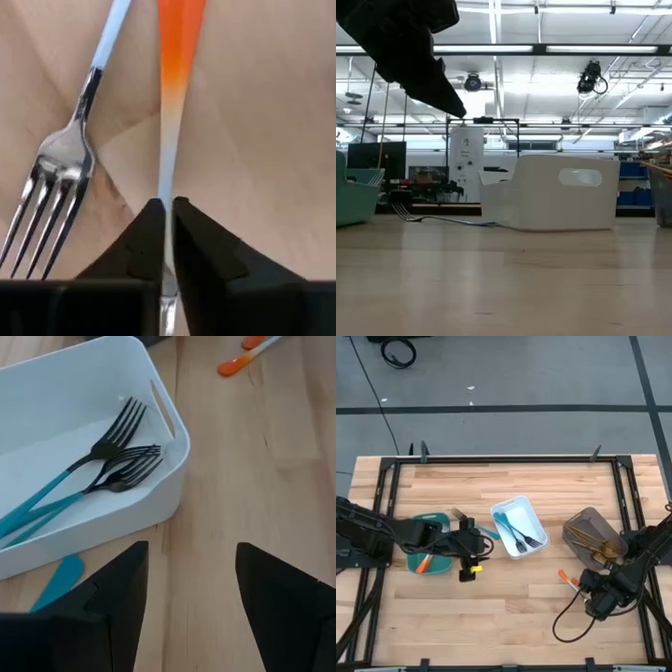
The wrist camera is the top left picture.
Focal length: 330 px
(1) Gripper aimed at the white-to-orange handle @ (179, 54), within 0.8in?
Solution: Nope.
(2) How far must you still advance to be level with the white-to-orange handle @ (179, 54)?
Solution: 12mm.
